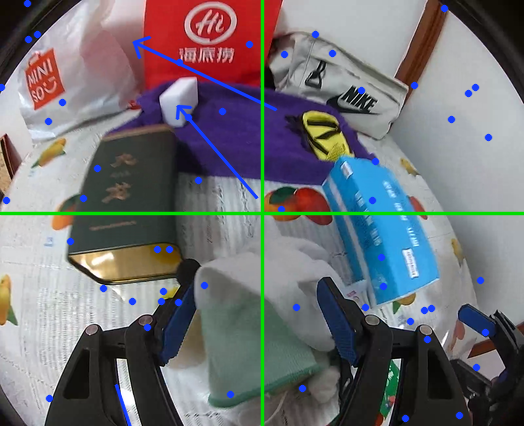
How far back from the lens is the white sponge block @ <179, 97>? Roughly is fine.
20 centimetres
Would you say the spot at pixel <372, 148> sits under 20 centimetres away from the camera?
no
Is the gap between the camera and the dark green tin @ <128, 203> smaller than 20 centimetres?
yes
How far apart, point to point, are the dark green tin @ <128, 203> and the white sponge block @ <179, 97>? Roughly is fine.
18 centimetres
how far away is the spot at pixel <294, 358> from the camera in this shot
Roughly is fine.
10 centimetres
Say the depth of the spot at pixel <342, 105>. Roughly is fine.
33 centimetres
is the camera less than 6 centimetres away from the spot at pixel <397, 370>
no
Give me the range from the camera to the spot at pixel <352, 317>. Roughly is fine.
7 centimetres
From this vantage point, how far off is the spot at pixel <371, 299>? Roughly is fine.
16 centimetres
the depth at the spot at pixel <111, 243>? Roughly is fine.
9 centimetres
